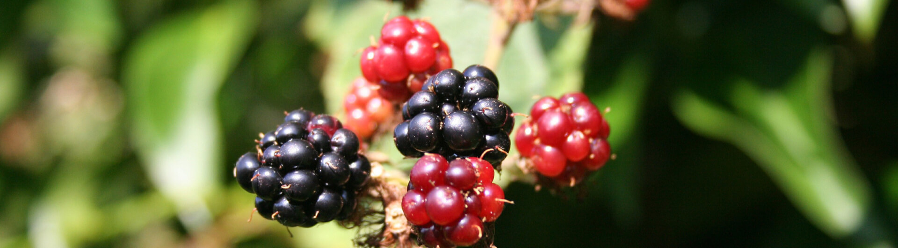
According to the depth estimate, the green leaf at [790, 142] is 6.4 inches from the camera.
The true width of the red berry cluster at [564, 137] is 0.5 inches.
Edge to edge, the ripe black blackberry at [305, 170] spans 0.7 inches.
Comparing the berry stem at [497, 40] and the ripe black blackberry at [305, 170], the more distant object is the berry stem.
